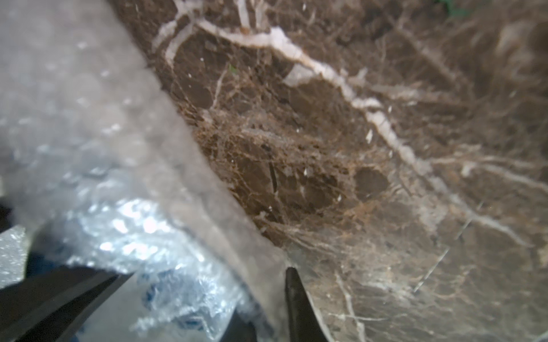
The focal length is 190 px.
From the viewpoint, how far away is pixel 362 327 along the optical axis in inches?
4.98

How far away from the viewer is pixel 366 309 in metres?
0.121

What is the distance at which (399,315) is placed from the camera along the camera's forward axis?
11.7 centimetres

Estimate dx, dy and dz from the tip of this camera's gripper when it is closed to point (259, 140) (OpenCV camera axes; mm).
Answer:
(-8, -65, 6)

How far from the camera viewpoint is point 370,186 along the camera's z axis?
0.096 m

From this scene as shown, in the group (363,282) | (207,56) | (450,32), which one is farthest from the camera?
(363,282)

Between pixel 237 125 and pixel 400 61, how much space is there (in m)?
0.076

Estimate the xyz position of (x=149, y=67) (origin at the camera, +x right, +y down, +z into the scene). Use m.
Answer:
(-0.065, -0.051, 0.101)

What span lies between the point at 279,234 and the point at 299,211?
0.020 metres

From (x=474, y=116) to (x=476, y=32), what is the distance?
2.9 cm

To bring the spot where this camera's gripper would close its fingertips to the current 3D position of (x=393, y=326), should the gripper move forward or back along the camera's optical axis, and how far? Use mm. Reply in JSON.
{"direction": "forward", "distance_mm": 25}

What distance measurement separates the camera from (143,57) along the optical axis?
3.89 inches

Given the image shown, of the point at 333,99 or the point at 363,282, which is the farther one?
the point at 363,282

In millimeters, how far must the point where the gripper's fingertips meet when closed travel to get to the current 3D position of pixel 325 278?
43

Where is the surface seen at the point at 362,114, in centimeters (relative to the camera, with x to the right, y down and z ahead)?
(4.0, -2.3, 8.6)

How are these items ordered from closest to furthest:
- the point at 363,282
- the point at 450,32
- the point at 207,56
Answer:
the point at 450,32
the point at 207,56
the point at 363,282

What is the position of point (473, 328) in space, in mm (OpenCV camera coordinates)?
(114, 84, 109)

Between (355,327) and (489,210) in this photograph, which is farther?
(355,327)

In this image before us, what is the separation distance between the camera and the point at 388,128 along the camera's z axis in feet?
0.282

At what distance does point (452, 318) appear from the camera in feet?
0.359

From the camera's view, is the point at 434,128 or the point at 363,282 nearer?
the point at 434,128

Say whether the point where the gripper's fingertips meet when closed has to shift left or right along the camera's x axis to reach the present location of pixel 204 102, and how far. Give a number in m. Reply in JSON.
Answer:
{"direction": "left", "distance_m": 0.037}

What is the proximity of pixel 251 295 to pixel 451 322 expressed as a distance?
0.123m

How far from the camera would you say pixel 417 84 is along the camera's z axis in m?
0.078

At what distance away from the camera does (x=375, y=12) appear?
2.92 inches

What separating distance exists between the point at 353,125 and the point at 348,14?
0.041 meters

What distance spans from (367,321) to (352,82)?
136 mm
